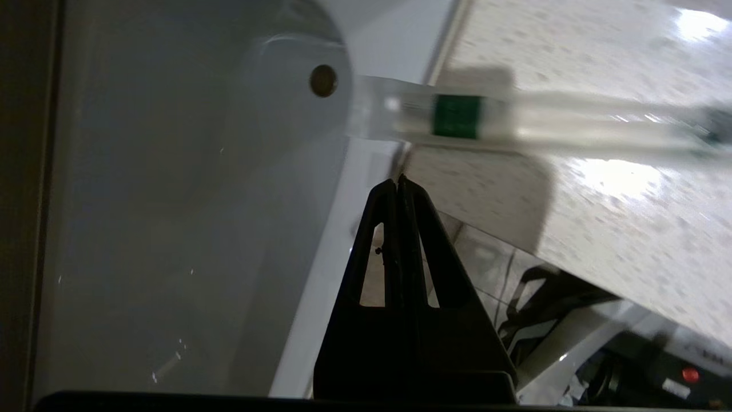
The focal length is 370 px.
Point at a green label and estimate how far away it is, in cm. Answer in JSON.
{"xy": [456, 118], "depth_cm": 22.7}
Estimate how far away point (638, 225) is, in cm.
19.7
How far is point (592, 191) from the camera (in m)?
0.204
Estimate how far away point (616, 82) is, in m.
0.192
